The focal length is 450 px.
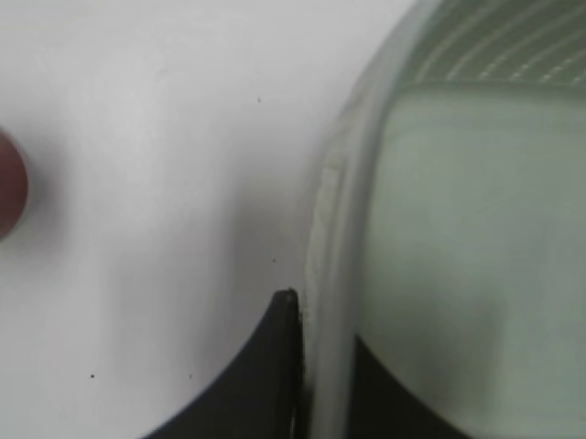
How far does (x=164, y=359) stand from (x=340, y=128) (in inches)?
5.29

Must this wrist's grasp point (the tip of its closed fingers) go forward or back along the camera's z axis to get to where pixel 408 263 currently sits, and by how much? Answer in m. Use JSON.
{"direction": "forward", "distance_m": 0.079}

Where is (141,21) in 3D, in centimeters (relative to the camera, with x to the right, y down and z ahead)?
(-6.6, -8.0, 19.5)

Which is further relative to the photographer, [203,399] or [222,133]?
[222,133]

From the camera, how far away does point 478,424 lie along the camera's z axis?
210 mm

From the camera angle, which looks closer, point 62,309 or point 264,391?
point 264,391

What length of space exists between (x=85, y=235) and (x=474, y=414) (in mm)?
195

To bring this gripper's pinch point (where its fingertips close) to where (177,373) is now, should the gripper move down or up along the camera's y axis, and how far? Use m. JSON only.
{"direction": "down", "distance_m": 0.045}

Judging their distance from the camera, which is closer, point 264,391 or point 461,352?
point 264,391

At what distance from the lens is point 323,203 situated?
204mm

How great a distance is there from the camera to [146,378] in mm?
209

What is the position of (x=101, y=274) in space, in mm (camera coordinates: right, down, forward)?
(-87, 30, 202)

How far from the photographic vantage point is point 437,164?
0.20 metres

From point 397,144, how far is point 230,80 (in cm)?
7.9

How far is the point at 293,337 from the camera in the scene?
0.10 meters

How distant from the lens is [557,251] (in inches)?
8.12

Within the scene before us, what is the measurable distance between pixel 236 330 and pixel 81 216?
8.7 cm

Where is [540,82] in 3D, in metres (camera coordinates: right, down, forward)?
(0.106, -0.054, 0.197)

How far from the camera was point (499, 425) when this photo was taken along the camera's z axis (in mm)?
212

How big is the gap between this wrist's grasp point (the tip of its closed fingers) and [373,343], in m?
0.09

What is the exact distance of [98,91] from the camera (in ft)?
0.64

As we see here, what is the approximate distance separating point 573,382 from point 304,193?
0.16 metres

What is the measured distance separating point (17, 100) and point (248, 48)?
100 millimetres

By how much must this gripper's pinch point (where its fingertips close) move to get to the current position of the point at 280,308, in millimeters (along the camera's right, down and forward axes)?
(-6, -9, -15)

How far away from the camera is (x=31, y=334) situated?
20.1cm
